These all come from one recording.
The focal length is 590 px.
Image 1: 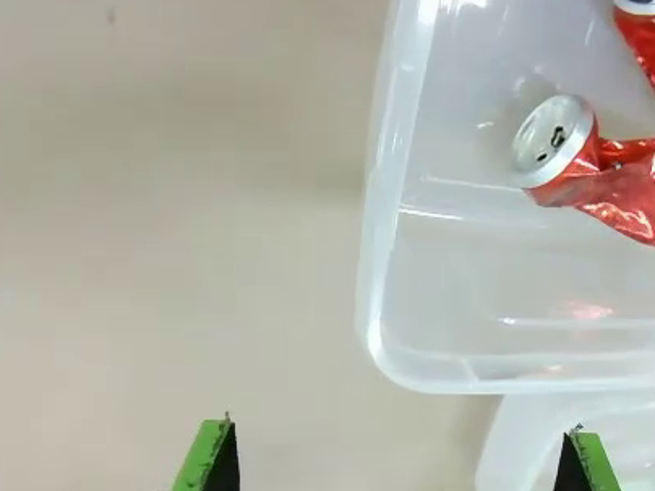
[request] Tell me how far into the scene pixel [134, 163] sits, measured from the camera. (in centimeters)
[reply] 35.2
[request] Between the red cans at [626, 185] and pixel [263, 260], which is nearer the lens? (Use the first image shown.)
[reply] red cans at [626, 185]
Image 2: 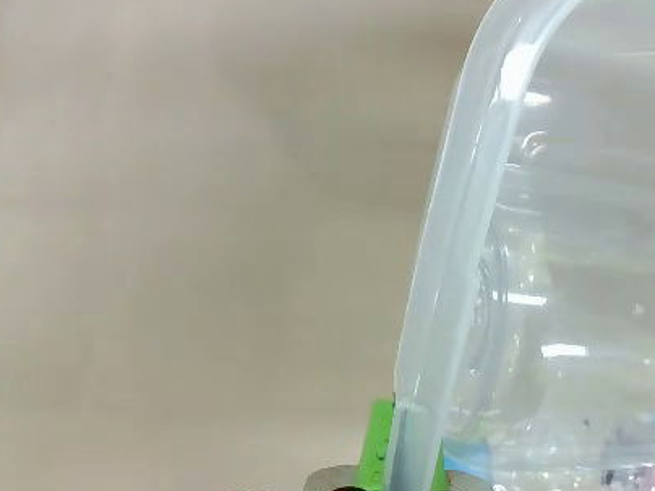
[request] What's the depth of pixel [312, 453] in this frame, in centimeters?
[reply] 34.3
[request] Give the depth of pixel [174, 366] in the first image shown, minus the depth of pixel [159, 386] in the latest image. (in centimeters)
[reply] 10.0
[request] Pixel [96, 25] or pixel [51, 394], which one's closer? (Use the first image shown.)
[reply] pixel [96, 25]
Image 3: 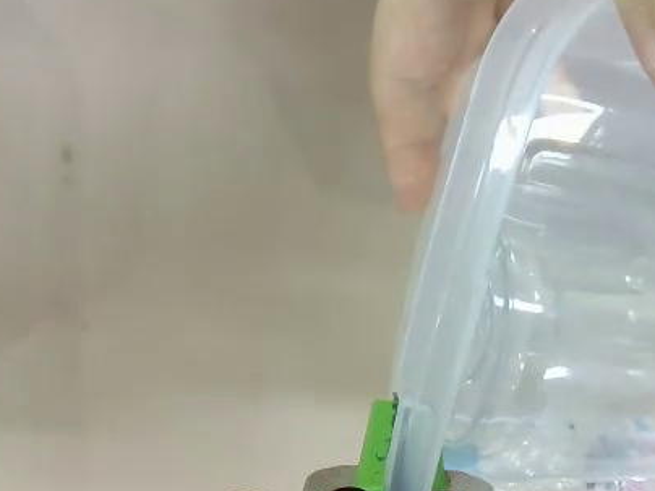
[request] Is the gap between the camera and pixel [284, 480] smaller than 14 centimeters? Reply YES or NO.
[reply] NO
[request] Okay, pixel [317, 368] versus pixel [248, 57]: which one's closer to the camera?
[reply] pixel [248, 57]
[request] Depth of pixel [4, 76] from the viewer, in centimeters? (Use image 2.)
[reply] 27.5
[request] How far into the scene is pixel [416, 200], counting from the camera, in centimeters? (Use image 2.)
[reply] 31.0
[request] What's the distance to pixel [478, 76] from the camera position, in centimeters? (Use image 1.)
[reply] 31.9
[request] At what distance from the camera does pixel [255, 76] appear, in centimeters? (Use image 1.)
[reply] 34.0
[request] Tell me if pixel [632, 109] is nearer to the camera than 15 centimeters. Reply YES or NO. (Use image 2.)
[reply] NO
